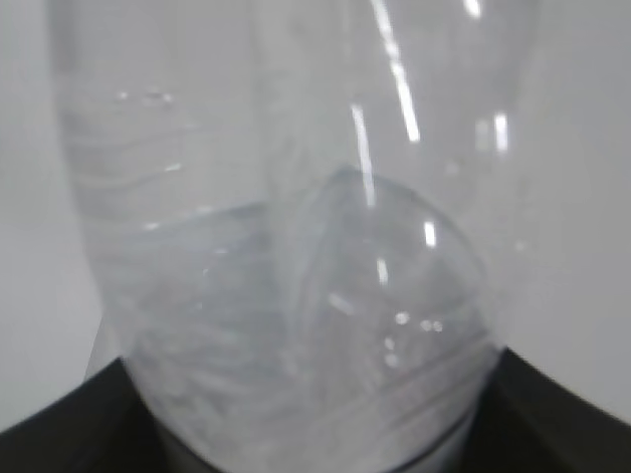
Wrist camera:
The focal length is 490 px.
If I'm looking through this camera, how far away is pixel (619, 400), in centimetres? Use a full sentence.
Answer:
Pixel (619, 400) appears at a camera distance of 33.1 cm.
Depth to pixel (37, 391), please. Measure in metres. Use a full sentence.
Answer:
The camera sees pixel (37, 391) at a depth of 0.411 m.
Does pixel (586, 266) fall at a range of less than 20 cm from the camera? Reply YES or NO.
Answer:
NO
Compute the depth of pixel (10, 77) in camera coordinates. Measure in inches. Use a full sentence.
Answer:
The estimated depth of pixel (10, 77) from the camera is 15.0 in.
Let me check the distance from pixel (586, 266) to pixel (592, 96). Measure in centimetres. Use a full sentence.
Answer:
The straight-line distance between pixel (586, 266) and pixel (592, 96) is 11.6 cm.
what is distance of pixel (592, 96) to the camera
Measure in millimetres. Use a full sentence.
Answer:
Pixel (592, 96) appears at a camera distance of 335 mm.
